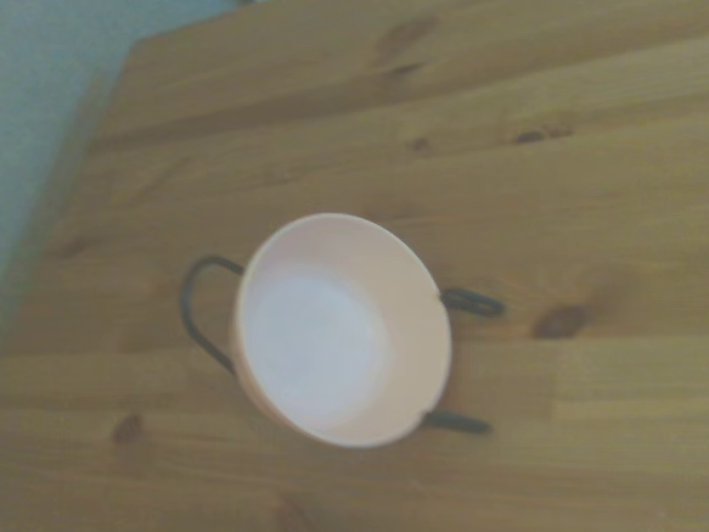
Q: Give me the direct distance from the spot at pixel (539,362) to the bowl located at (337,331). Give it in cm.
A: 11.1
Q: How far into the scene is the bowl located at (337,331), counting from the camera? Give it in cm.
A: 42.2
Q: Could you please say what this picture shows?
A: It shows a pale, round, bowl-like container with dark loop-like pieces at its sides, resting on a wooden surface.
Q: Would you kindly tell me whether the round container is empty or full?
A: The round container looks empty.
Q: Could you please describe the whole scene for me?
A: A round, pale pink or peach container with a whitish inside bottom sits on a wooden surface with visible grain and dark knots. A dark, curved handle-like loop sticks out on its left, and two dark prongs stick out on its right. A plain bluish-grey area is visible at the upper left, and the image is a little blurry.
